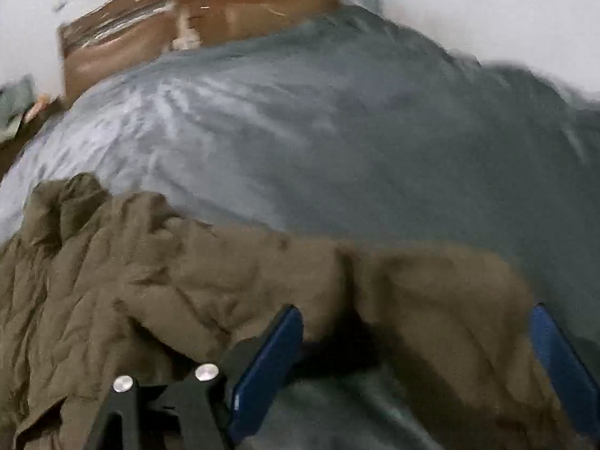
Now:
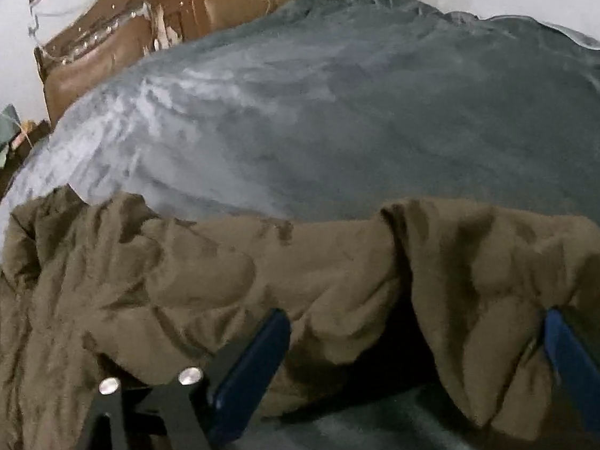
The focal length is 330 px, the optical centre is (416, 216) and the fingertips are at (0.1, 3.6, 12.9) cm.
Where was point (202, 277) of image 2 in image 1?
[217, 270]
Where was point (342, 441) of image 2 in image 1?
[309, 403]
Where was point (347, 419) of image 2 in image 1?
[314, 386]
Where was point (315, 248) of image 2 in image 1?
[308, 259]
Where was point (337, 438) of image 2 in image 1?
[306, 400]
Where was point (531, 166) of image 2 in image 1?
[492, 212]
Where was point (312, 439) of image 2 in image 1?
[287, 399]
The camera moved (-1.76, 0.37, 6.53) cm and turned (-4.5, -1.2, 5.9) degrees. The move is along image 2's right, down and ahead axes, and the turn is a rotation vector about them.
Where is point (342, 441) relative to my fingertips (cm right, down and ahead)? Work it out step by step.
Match in image 1: (309, 403)
Lens distortion: too large to triangulate
Depth ~ 13.8 cm
Right of the camera ~ -3.8 cm
Down from the camera ~ 11.6 cm
From the fingertips = (right, down, depth) - fingertips = (-3.8, 11.6, 13.8) - (0.1, 3.6, 12.9) = (-3.9, 8.0, 0.9) cm
Would the fingertips close on that exact spot? no
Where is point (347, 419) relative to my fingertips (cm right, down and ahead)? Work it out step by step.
Match in image 1: (314, 386)
Lens distortion: noticeable, but triangulation still works here
With the camera's turn undone = (314, 386) rotated by (4.5, 1.2, -5.9) degrees = (341, 362)
Disparity in y = 362 - 419 = -57 px
Pixels from centre = 362 - 216 = 146 px
Depth = (focal length * move down - pixels from centre * move ahead) / disparity = (330 * 0.37 - 146 * 6.53) / (-57) = (122.1 - 953.38) / (-57) = -831.28 / (-57) = 14.6 cm
Right of the camera ~ -3.6 cm
Down from the camera ~ 10.6 cm
From the fingertips = (right, down, depth) - fingertips = (-3.6, 10.6, 14.6) - (0.1, 3.6, 12.9) = (-3.7, 7.0, 1.7) cm
Would the fingertips close on that exact spot? no
